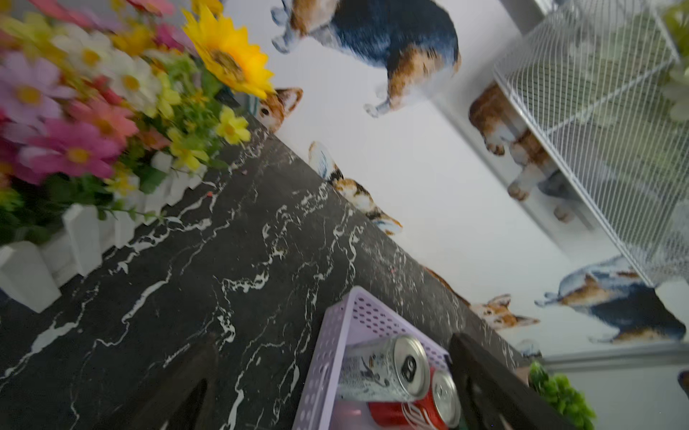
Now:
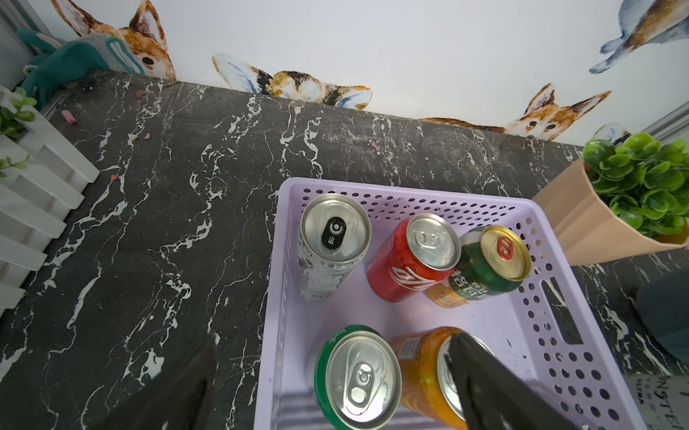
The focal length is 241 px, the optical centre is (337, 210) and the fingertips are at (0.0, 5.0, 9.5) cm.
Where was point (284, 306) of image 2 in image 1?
[320, 396]
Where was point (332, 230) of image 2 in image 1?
[408, 366]
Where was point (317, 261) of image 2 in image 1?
[396, 386]
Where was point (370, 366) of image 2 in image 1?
out of view
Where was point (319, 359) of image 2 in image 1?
out of view
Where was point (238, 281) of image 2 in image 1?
[272, 345]
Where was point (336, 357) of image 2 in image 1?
out of view
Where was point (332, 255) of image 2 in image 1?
[407, 387]
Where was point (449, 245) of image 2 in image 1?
[452, 405]
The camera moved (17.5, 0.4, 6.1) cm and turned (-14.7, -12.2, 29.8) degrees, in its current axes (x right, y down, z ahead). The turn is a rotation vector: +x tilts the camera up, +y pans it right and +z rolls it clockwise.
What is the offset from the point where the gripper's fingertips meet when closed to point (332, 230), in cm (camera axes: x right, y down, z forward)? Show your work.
Match in image 1: (408, 366)
Lens distortion: small
Without the rotation = (408, 366) rotated by (14.7, 12.2, -29.8) degrees = (512, 237)
Shift in x = 512 − 332 = 180 px
Pixels from centre = 512 − 337 = 175 px
Depth = (focal length × move right − pixels from centre × move ahead) / shift = (241 × 17.5 − 175 × 6.1) / 180 = (4217.5 − 1067.5) / 180 = 3150 / 180 = 17.5 cm
Right of the camera = (x − centre x) × depth / focal length = (332 − 337) × 17.5 / 241 = -0.4 cm
Down from the camera = (y − centre y) × depth / focal length = (230 − 210) × 17.5 / 241 = 1.5 cm
Offset = (right, down, depth) − fingertips = (-0.4, 1.5, 17.5) − (0.0, 5.0, 9.5) = (-0.4, -3.5, 8.0) cm
Would closing now pinch that exact spot? no
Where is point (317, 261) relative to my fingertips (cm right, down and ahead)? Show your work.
Match in image 1: (396, 386)
Lens distortion: small
Without the rotation = (396, 386) rotated by (14.7, 12.2, -29.8) degrees = (507, 258)
Shift in x = 507 − 317 = 190 px
Pixels from centre = 507 − 337 = 170 px
Depth = (focal length × move right − pixels from centre × move ahead) / shift = (241 × 17.5 − 170 × 6.1) / 190 = (4217.5 − 1037) / 190 = 3180.5 / 190 = 16.7 cm
Right of the camera ≈ -1.4 cm
Down from the camera ≈ 3.3 cm
Offset = (right, down, depth) − fingertips = (-1.4, 3.3, 16.7) − (0.0, 5.0, 9.5) = (-1.4, -1.7, 7.2) cm
Would closing now pinch that exact spot? no
